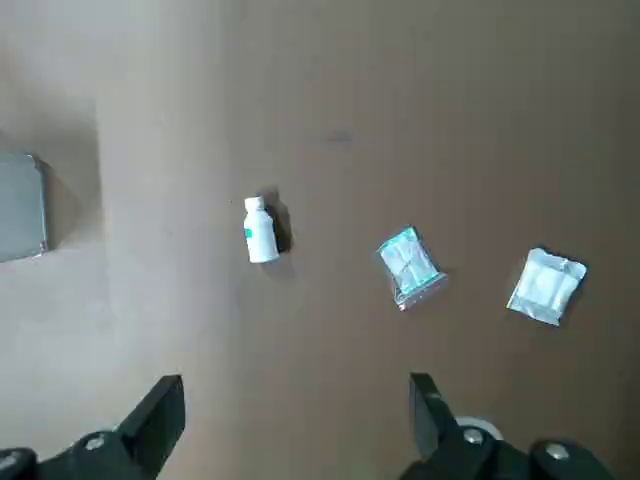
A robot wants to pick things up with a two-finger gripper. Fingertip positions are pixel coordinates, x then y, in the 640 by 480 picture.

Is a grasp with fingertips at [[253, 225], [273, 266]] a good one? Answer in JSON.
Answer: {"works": false, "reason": "finger_hits_object"}

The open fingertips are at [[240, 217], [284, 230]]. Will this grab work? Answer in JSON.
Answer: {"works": true}

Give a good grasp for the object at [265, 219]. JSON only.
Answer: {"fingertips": [[241, 230], [280, 225]]}

